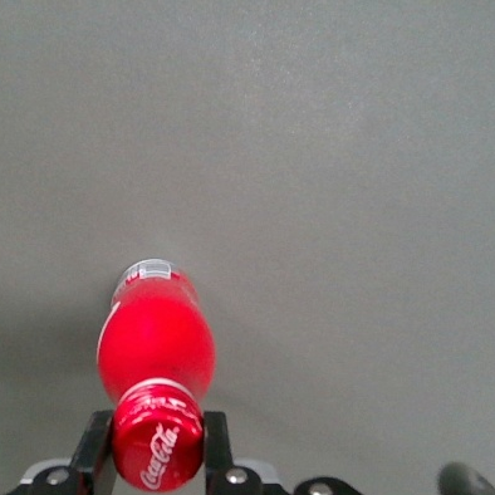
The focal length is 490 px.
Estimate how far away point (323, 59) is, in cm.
29.2
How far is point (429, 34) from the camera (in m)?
0.29
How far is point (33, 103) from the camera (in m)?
0.29
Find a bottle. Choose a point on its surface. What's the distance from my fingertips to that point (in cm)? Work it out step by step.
Where the fingertips would meet: at (152, 438), depth ≈ 15.5 cm
Bottle: at (156, 356), depth ≈ 16.8 cm
Forward = object depth - fingertip depth = 16.8 - 15.5 = 1.3 cm
Right of the fingertips ≈ 0.1 cm
Down from the fingertips ≈ -2.4 cm
Total distance = √(forward² + right² + down²) = √(1.3² + 0.1² + (-2.4)²) = 2.7 cm
